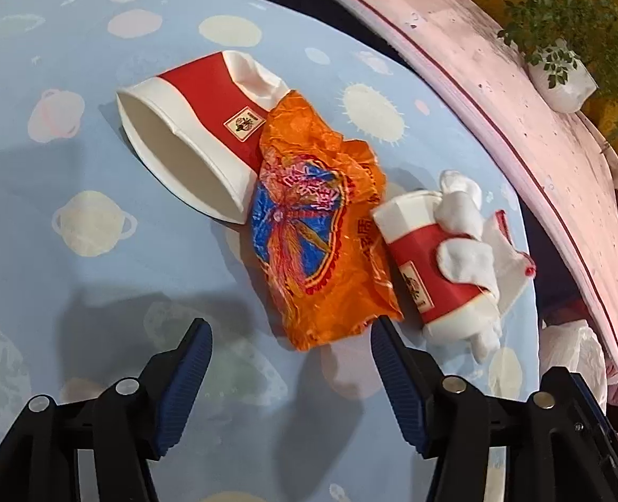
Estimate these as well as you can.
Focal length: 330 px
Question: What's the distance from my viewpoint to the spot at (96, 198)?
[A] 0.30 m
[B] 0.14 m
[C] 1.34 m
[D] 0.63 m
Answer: B

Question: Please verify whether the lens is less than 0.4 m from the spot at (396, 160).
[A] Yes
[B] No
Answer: A

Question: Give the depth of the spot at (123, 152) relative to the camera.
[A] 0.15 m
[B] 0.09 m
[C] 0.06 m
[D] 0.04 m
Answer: A

